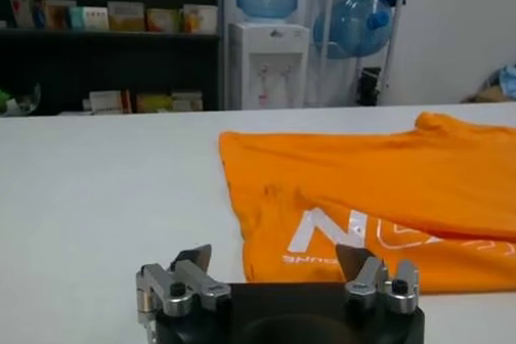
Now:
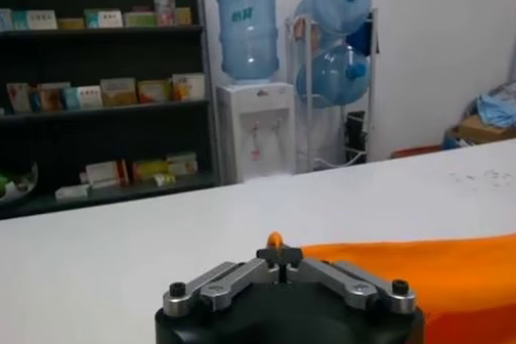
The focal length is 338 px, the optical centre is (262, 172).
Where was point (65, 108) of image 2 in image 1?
[69, 27]
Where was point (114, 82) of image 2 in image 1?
[122, 6]
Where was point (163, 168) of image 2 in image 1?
[167, 103]
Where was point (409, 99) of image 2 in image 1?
[429, 62]
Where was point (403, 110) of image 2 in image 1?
[421, 72]
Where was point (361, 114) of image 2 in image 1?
[377, 70]
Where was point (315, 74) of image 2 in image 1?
[334, 20]
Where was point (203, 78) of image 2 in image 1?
[215, 11]
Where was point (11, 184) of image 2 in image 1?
[13, 101]
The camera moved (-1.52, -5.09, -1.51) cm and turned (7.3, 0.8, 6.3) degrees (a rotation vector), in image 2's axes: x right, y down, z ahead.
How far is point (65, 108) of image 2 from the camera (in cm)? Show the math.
Match in image 1: (69, 27)
Lens distortion: small
With the camera's turn undone = (69, 27) rotated by (-7.3, -0.8, -6.3) degrees = (59, 96)
Disparity in y = 96 - 108 = -12 px
Pixels from centre = 96 - 172 = -76 px
Depth = (focal length * move down - pixels from centre * move ahead) / disparity = (338 * (-5.09) - (-76) * (-1.51)) / (-12) = (-1720.42 - 114.76) / (-12) = -1835.18 / (-12) = 152.9 cm
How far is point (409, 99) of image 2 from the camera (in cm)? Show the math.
Match in image 1: (429, 62)
Lens distortion: small
With the camera's turn undone = (429, 62) rotated by (-7.3, -0.8, -6.3) degrees = (407, 92)
Disparity in y = 92 - 99 = -7 px, too small to triangulate
Depth ≈ 215.9 cm
